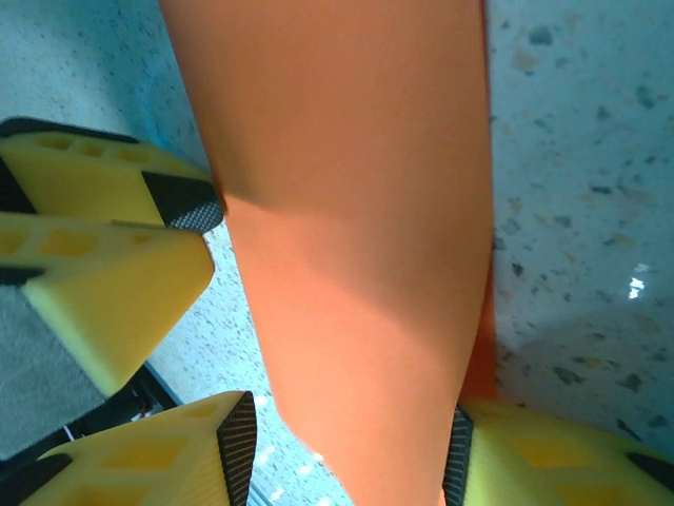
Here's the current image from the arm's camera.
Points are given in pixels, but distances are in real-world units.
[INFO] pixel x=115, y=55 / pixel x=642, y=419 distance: 18.6 cm
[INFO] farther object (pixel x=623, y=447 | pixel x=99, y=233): pixel x=99, y=233
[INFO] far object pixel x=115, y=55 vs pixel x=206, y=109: pixel x=115, y=55
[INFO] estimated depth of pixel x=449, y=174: 7.2 cm
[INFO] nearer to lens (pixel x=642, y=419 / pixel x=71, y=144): pixel x=642, y=419
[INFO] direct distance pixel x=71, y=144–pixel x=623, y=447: 15.8 cm
